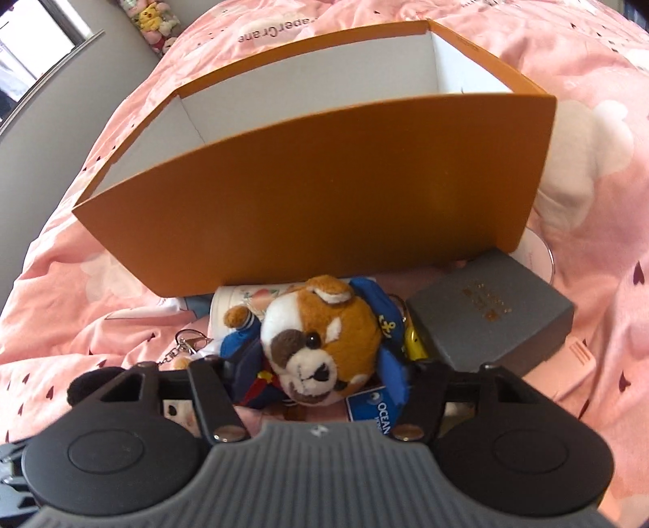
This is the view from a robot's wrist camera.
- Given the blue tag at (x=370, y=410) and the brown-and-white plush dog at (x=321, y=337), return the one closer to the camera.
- the brown-and-white plush dog
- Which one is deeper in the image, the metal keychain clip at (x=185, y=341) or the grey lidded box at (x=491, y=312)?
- the metal keychain clip
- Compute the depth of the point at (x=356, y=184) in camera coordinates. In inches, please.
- 5.9 in
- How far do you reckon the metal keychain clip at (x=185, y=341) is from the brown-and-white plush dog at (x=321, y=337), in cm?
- 15.6 cm
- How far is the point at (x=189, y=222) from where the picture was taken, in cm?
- 17.2 cm
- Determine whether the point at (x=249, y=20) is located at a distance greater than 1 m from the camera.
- nope
